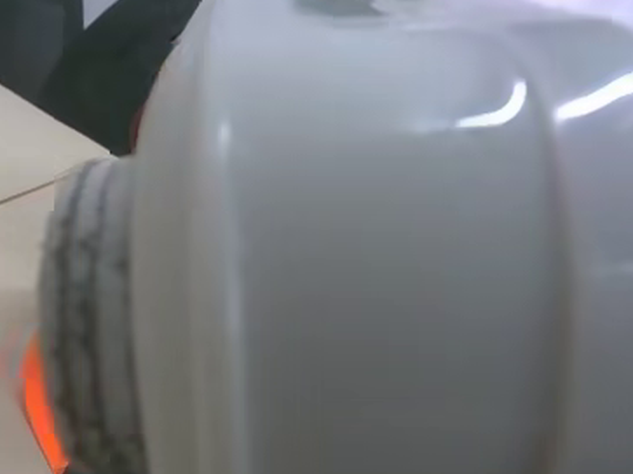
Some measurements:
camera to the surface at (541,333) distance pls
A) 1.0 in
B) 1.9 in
B
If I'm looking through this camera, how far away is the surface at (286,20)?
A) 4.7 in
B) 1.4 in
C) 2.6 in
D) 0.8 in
C
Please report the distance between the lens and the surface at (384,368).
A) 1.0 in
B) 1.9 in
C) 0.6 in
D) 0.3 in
B
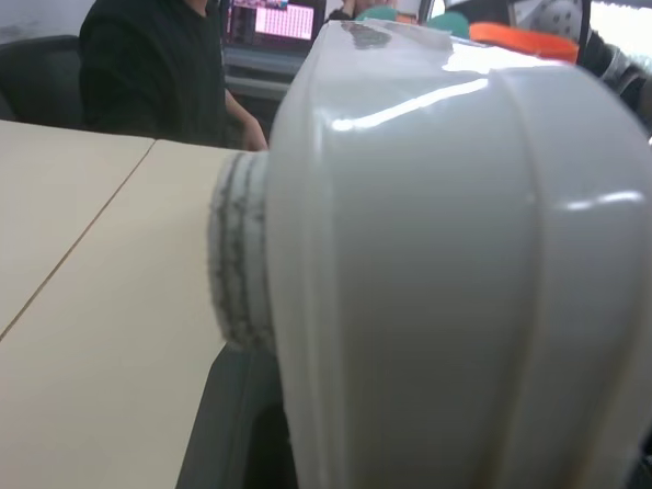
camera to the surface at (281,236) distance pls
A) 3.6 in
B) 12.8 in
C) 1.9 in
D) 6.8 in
C
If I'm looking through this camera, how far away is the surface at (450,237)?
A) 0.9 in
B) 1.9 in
B
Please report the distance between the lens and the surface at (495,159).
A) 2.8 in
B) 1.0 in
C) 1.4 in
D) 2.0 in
D
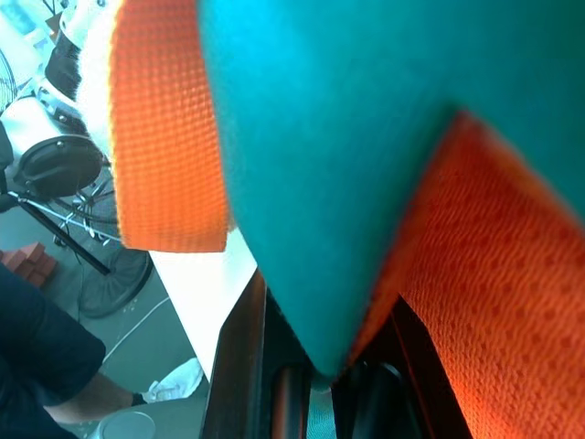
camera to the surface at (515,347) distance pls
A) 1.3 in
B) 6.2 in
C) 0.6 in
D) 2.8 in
D
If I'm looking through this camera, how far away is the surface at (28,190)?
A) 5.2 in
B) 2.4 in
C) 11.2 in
C
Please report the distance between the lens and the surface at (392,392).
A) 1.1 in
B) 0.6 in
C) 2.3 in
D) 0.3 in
C
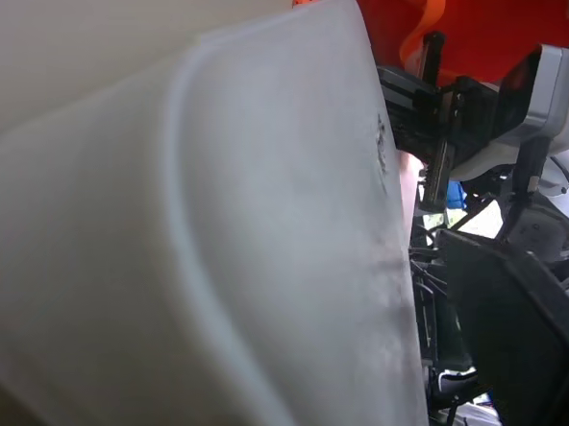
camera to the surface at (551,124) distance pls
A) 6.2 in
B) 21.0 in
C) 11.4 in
A
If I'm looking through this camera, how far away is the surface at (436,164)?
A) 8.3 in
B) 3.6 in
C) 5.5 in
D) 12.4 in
A
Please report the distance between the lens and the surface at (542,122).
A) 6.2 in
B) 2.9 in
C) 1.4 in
A
